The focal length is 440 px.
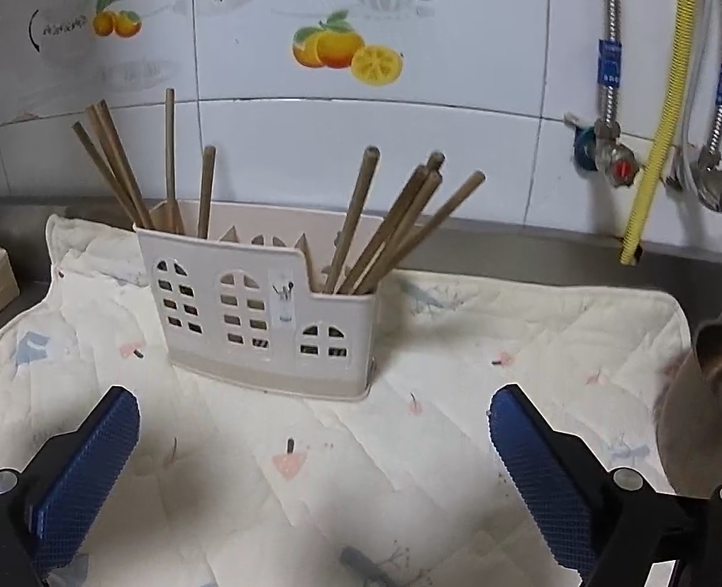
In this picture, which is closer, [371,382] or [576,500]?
[576,500]

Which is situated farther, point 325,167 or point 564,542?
point 325,167

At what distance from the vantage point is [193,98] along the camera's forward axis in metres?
0.378

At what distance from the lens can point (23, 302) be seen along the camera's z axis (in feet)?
1.482

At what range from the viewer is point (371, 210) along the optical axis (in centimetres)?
42.6

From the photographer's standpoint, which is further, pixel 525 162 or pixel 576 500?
pixel 525 162

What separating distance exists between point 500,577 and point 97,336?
426 millimetres

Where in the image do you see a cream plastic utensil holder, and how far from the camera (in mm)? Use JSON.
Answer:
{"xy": [263, 304], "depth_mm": 316}

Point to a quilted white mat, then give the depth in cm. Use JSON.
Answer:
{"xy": [313, 495], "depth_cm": 28.3}

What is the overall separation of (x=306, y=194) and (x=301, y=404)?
0.665ft

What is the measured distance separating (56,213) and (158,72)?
0.222m

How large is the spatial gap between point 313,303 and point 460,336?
0.586 ft

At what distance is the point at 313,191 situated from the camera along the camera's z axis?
421mm

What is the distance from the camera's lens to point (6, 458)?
255mm

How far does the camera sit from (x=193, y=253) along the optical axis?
0.302 meters

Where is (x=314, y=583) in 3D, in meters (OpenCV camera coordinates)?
(-0.023, 0.179, 0.226)

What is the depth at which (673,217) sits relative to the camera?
38.5 centimetres

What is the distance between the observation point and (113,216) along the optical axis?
425 mm

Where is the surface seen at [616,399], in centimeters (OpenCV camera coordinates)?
(25.1, 10.5, 36.4)
